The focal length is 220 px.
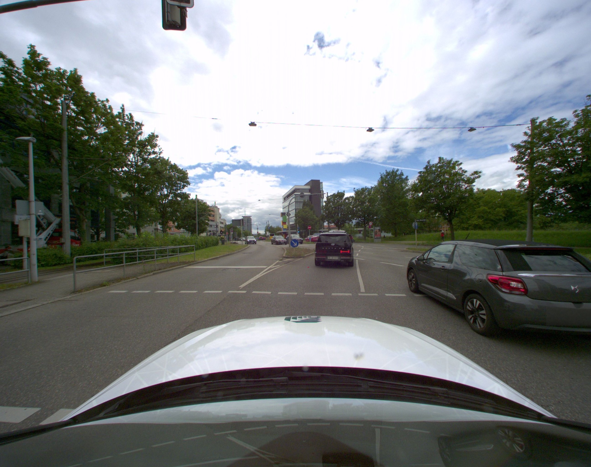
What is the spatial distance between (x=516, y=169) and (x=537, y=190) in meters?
2.41

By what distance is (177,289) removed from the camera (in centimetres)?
678

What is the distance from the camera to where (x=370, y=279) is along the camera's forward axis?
7.93 metres

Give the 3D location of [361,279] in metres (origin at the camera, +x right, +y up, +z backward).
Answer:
(2.18, -1.66, -7.85)

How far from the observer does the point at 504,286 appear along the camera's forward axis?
3060 mm

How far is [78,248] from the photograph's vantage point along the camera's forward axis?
52.3 ft

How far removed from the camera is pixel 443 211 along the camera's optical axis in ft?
83.7

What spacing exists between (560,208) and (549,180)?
2.23m

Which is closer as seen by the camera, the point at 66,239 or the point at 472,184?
the point at 66,239

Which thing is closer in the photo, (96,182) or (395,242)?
(96,182)

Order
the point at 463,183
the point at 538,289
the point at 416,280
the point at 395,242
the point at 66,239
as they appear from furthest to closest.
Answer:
the point at 395,242 → the point at 463,183 → the point at 66,239 → the point at 416,280 → the point at 538,289

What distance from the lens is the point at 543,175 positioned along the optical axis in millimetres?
16598

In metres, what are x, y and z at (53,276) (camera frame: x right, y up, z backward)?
(-11.30, -2.00, -10.16)

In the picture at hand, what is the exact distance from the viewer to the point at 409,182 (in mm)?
42282

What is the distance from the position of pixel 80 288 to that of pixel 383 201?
43.5 m

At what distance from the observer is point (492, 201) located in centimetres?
5567

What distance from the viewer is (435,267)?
15.4 feet

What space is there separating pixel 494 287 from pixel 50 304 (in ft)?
30.3

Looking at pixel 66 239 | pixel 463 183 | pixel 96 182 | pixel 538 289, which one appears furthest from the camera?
pixel 463 183

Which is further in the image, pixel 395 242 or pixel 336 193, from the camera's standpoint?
pixel 336 193

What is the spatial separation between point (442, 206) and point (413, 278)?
21484 mm

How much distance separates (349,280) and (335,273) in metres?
1.58

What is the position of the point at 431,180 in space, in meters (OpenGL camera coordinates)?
(14.46, 5.54, -24.23)
